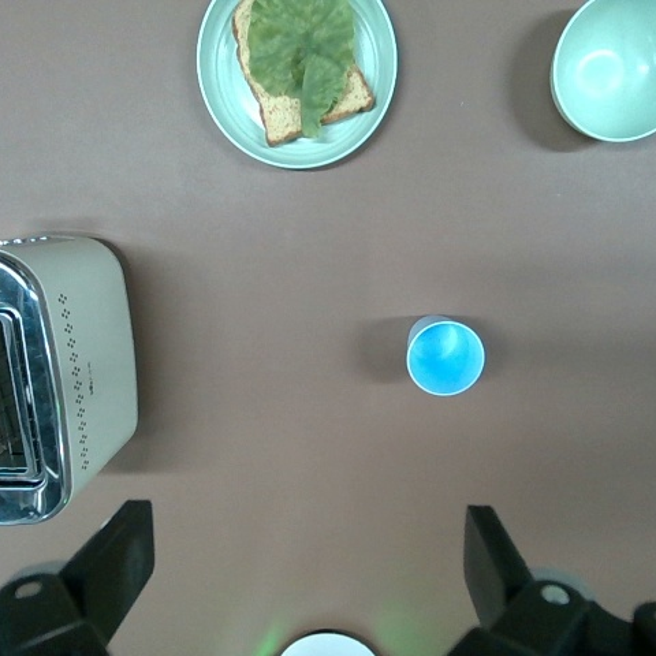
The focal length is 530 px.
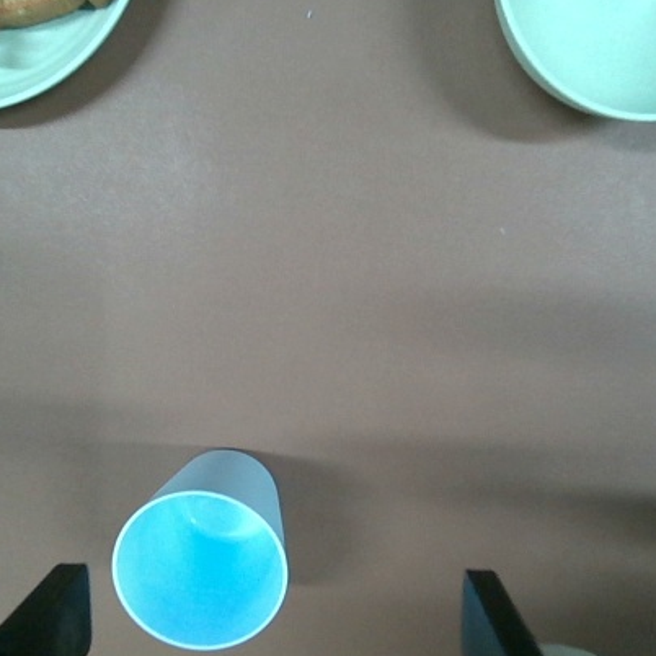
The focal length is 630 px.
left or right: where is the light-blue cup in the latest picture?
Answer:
Left.
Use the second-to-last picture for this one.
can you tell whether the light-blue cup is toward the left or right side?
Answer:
Right.
